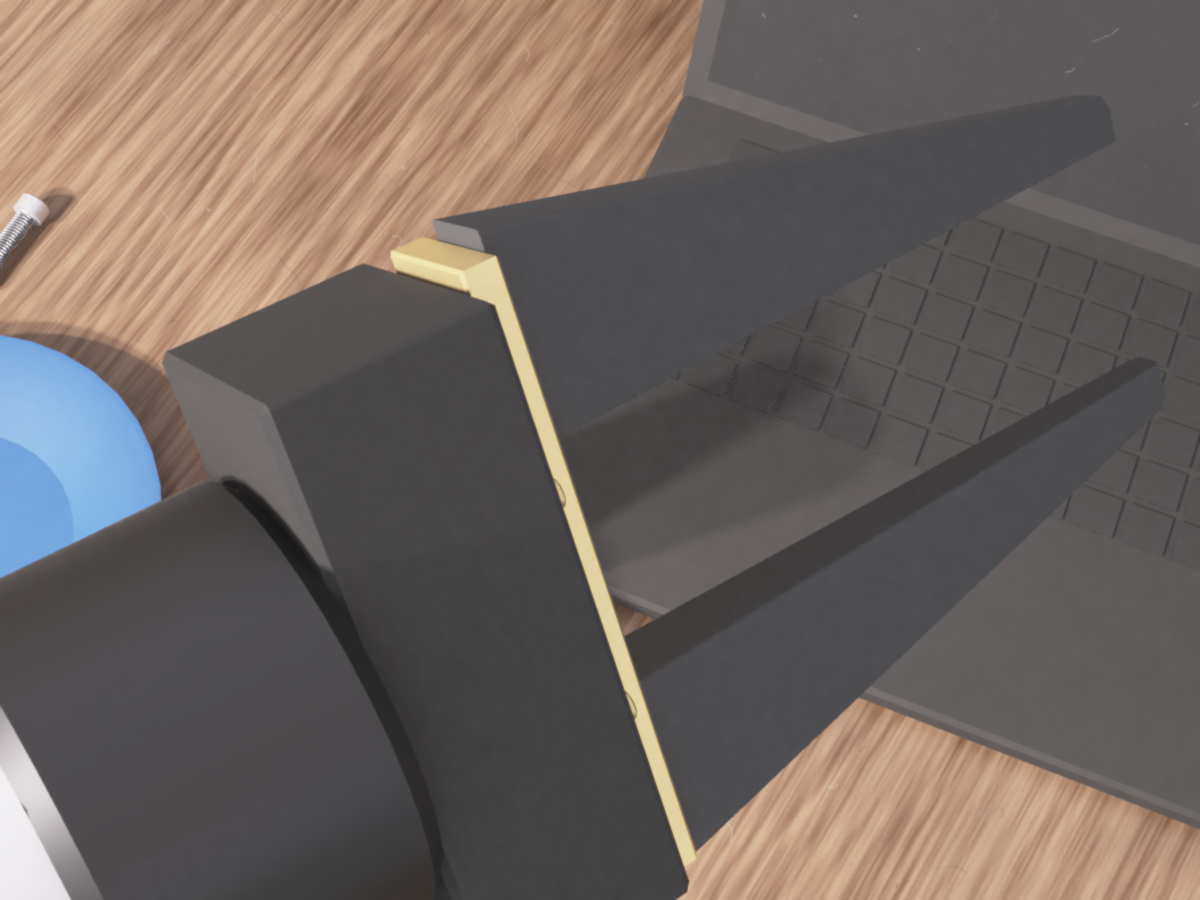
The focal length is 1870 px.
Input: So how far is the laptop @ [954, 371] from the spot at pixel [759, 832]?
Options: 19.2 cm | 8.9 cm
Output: 19.2 cm
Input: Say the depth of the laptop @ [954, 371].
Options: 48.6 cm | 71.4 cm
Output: 71.4 cm
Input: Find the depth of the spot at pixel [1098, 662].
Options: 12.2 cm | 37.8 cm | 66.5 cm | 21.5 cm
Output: 66.5 cm
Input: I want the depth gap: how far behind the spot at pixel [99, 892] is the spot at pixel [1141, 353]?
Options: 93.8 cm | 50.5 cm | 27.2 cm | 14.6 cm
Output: 50.5 cm
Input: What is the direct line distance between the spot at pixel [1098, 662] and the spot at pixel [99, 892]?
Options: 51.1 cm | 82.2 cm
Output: 51.1 cm
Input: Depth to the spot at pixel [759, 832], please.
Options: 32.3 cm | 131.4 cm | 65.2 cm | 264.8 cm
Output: 65.2 cm
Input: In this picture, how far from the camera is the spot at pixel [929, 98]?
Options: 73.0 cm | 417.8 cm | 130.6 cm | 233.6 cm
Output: 73.0 cm
